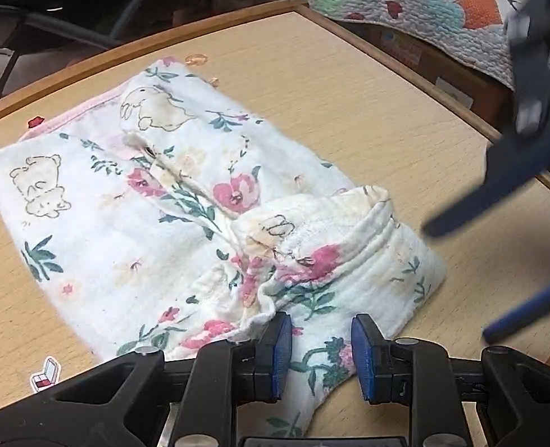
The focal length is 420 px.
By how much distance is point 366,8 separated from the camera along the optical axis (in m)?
0.87

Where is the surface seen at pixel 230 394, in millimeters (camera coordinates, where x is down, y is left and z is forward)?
(35, 10, 81)

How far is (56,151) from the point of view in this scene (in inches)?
8.63

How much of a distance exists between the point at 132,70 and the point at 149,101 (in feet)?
0.37

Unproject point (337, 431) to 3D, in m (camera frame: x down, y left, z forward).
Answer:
(0.083, -0.023, 0.152)

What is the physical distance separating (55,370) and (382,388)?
0.477 feet

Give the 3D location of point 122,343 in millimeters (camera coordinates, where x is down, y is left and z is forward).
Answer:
(48, 63, 160)

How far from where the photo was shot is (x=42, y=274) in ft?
0.59

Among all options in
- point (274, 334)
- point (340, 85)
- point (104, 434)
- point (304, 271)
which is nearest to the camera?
point (104, 434)

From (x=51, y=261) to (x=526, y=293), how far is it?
24.7cm

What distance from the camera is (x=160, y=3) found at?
1.18 m

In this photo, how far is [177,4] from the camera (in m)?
1.22

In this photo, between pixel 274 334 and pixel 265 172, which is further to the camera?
pixel 265 172

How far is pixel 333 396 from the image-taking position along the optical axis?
0.16 m

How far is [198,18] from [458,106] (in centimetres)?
115.9

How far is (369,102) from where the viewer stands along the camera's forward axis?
297mm

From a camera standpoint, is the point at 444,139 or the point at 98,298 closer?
the point at 98,298

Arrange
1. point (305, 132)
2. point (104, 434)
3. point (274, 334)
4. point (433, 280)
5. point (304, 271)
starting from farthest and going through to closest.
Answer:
1. point (305, 132)
2. point (433, 280)
3. point (304, 271)
4. point (274, 334)
5. point (104, 434)

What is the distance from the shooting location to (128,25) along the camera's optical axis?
69.5cm

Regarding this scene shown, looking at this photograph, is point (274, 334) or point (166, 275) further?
point (166, 275)

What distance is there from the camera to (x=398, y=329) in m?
0.17

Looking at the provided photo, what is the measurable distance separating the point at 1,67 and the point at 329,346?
1.38 metres

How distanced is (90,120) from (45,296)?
12.0 centimetres
